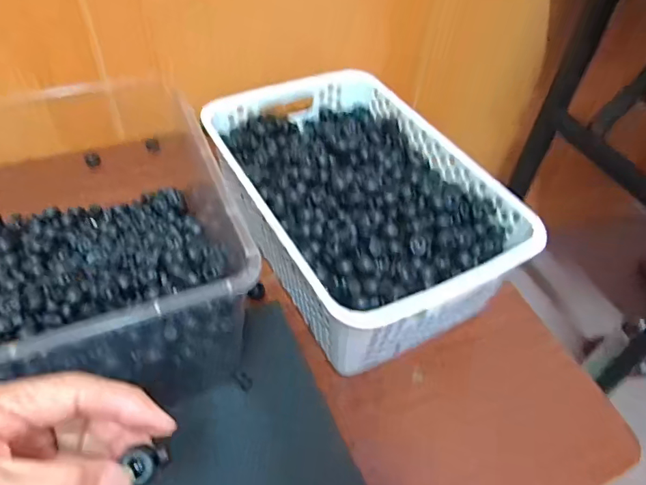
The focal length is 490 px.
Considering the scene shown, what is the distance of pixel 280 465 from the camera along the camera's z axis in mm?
387

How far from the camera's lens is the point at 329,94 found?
1.872 ft

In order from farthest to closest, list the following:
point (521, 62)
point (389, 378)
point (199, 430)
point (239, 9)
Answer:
1. point (521, 62)
2. point (239, 9)
3. point (389, 378)
4. point (199, 430)

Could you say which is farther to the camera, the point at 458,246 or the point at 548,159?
the point at 548,159

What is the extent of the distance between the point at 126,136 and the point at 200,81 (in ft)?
0.384

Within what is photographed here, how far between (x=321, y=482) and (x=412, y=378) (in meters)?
0.120

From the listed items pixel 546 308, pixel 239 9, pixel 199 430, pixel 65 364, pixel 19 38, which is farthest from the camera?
pixel 546 308

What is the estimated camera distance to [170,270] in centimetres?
39.9

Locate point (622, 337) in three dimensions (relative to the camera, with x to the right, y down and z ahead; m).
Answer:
(0.507, 0.161, 0.833)

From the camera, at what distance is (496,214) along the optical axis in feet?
1.498

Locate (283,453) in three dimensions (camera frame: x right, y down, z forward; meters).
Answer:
(-0.031, 0.169, 0.393)

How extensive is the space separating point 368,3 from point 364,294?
46.1 centimetres

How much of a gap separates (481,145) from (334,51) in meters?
0.379

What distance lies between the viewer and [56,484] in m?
0.188

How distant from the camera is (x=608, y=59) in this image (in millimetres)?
701

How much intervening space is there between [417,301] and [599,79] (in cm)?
56.6

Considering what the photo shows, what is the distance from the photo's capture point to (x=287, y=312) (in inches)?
18.67

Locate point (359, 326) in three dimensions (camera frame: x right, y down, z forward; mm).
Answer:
(26, 59, 348)

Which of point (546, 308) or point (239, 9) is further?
point (546, 308)

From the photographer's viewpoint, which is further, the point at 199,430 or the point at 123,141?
the point at 123,141

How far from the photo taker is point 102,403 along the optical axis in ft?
0.696

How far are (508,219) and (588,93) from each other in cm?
42.7

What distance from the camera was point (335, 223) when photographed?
1.399ft
